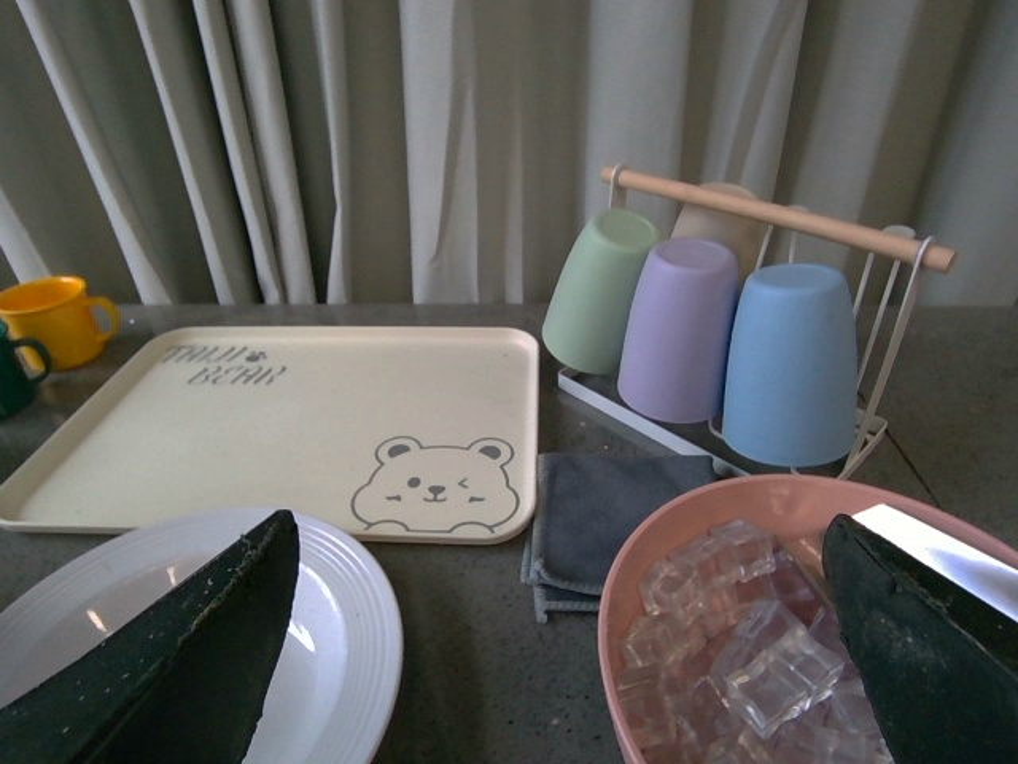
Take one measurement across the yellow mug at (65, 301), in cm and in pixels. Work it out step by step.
Real size ≈ 6.8 cm
Edges: (36, 339), (83, 280)
Apparent size = sqrt((83 - 36)^2 + (339 - 280)^2) = 75 px
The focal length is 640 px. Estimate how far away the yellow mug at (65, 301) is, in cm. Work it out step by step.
Depth = focal length * real size / apparent size = 640 * 6.8 / 75 = 58.0 cm
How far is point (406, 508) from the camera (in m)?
0.430
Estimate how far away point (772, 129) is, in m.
0.557
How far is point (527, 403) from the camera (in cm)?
53.1
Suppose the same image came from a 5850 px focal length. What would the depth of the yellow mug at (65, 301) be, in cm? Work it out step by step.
Depth = focal length * real size / apparent size = 5850 * 6.8 / 75 = 530.4 cm
